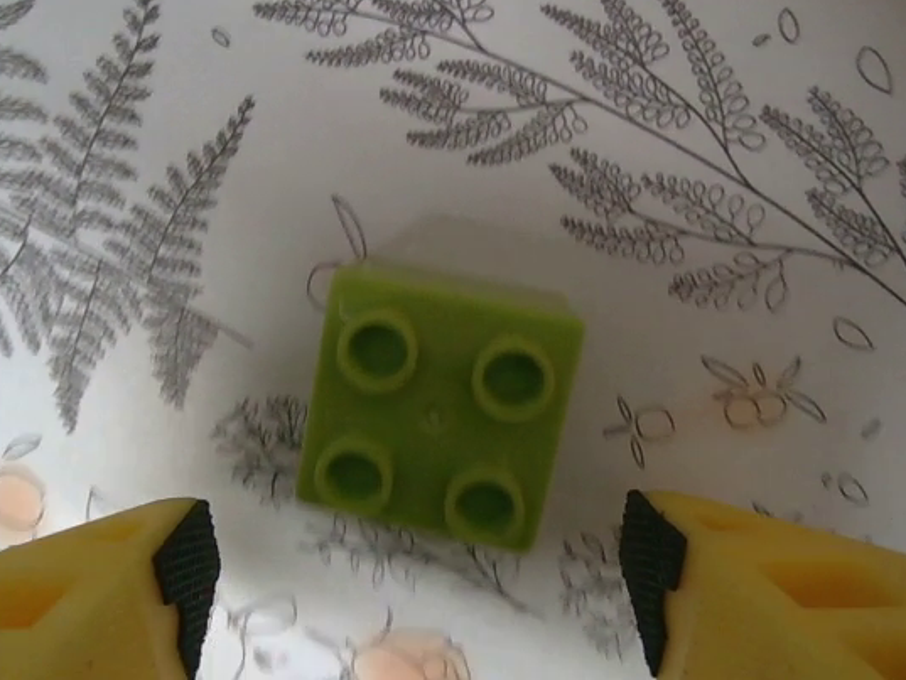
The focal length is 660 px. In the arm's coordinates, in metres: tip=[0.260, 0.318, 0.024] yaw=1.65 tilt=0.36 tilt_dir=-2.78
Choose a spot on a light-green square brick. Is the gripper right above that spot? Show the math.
Light-green square brick: at (439, 407)
Where the gripper would land: (419, 525)
Error right in the image ≈ 0.004 m
Error up in the image ≈ 0.020 m
Image right, in the arm's axes = (cos(yaw), sin(yaw)) = (cos(1.65), sin(1.65)) = (-0.079, 0.997)
Image up, in the arm's axes = (-sin(yaw), cos(yaw)) = (-0.997, -0.079)
Move = error right · image right + error up · image up = 0.004 · (-0.079, 0.997) + 0.020 · (-0.997, -0.079) = (-0.020, 0.002) m
Target = tip + move = (0.260, 0.318) + (-0.020, 0.002) = (0.240, 0.320) m
Length of the move = √((-0.020)² + 0.002²) = 0.02010 m
Lined up (within 0.02 m)? 0.02010 ≥ 0.02, so no
